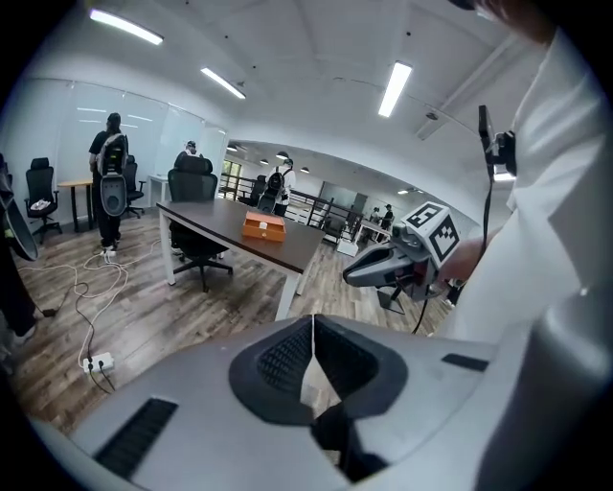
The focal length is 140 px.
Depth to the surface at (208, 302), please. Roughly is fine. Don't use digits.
forty-three inches
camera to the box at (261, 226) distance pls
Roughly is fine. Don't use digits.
thirty-three inches
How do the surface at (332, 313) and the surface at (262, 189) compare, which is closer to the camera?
the surface at (332, 313)
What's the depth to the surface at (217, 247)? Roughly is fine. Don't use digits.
forty-seven inches
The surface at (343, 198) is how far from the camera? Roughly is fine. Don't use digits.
two hundred four inches
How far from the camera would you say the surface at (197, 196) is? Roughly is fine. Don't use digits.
forty-seven inches
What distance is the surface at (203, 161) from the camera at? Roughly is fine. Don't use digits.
forty-six inches
